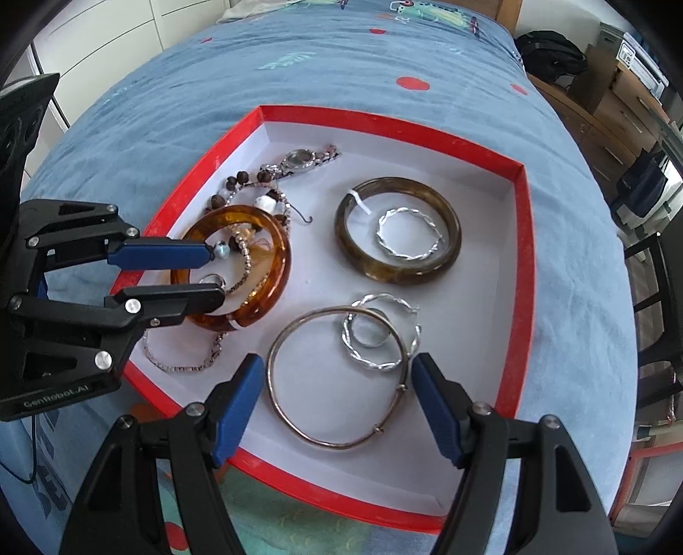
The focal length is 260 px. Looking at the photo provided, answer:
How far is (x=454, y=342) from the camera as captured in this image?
0.122 metres

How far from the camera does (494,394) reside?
0.307 ft

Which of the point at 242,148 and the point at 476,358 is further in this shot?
the point at 242,148

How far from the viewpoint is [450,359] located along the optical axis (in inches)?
4.66

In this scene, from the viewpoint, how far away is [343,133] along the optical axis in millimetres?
170

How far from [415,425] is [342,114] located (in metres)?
0.196

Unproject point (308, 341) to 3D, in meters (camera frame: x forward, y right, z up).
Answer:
(0.127, -0.014, -0.026)

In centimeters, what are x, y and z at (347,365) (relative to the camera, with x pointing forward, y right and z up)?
(12.2, 0.5, -3.7)

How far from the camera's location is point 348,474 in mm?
99

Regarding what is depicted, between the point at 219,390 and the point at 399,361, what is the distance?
0.266ft

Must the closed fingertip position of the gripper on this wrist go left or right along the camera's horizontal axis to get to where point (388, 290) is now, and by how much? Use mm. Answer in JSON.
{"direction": "right", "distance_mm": 26}

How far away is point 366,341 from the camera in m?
0.125

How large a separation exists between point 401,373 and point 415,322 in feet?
0.088

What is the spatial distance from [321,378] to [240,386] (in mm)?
42

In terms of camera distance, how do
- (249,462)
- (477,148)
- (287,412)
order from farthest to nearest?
(477,148) > (287,412) > (249,462)

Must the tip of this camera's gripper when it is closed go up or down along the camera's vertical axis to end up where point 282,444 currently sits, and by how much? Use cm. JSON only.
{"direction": "down", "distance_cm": 3.7}

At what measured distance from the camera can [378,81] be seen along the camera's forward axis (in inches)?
9.58

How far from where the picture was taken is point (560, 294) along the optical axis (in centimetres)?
12.8

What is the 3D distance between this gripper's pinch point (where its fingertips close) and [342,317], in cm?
2.2

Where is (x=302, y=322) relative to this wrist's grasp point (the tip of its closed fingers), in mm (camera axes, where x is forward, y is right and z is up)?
(1, -18, 19)

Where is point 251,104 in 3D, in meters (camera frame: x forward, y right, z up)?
(0.216, -0.091, 0.192)

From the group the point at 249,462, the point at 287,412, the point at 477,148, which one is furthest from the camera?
the point at 477,148

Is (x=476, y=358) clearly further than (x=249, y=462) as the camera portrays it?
Yes

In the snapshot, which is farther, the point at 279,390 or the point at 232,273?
the point at 232,273

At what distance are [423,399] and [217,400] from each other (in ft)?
0.259

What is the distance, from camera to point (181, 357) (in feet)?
0.405

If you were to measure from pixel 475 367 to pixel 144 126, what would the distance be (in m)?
0.417
